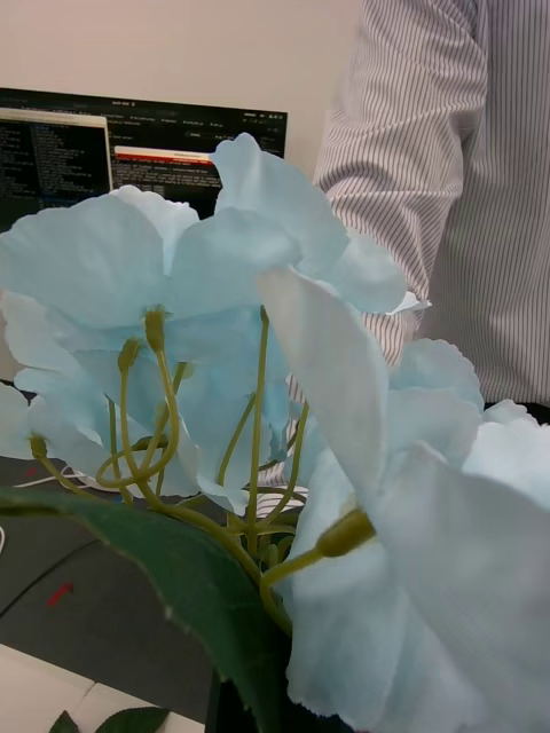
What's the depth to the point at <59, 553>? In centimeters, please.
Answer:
152.9 centimeters
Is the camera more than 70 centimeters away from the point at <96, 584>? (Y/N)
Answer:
Y
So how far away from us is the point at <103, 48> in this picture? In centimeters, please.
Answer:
146.8 centimeters
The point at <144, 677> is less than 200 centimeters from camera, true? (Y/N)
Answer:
Y
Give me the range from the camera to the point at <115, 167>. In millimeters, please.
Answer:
1511 millimeters
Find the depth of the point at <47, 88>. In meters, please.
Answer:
1.525 meters
